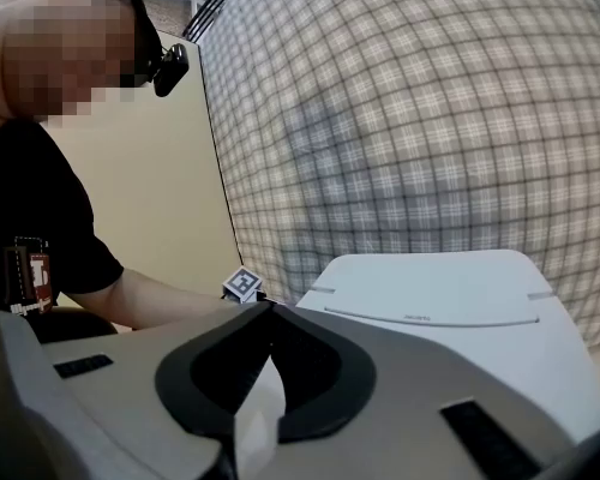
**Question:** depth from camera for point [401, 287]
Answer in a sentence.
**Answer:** Measured from the camera, point [401, 287] is 0.294 metres away.

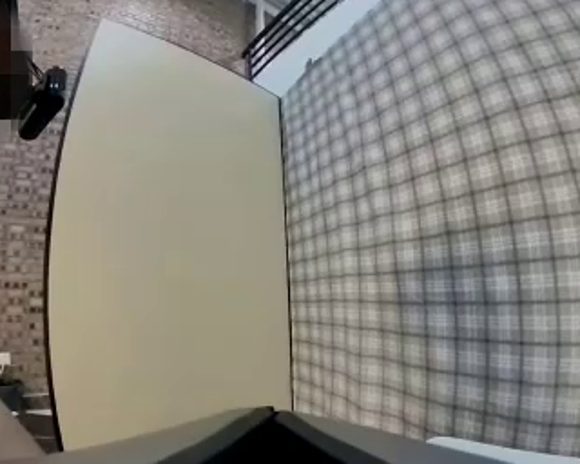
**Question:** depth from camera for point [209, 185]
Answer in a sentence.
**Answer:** Measured from the camera, point [209, 185] is 0.985 metres away.

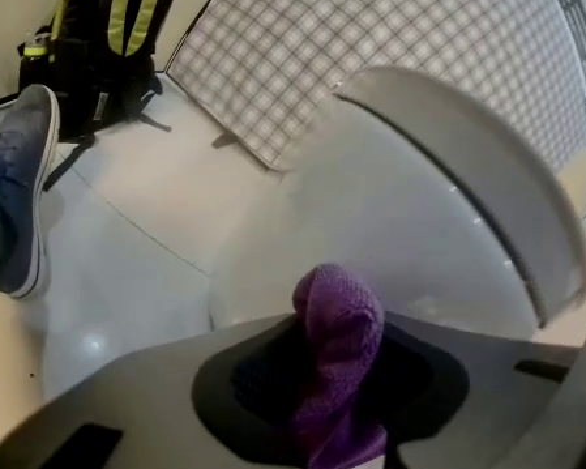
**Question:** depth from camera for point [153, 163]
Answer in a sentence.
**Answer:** Measured from the camera, point [153, 163] is 0.501 metres away.

